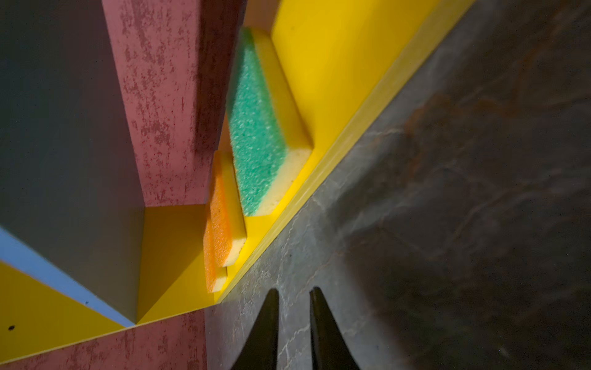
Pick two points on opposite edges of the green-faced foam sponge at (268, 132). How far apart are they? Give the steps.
Actual span ~ 11.4 cm
Edges: (253, 29), (279, 201)
Span in pixels = sqrt((279 - 253)**2 + (201 - 29)**2) = 174 px
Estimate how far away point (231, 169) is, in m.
0.251
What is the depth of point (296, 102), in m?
0.122
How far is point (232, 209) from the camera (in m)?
0.219
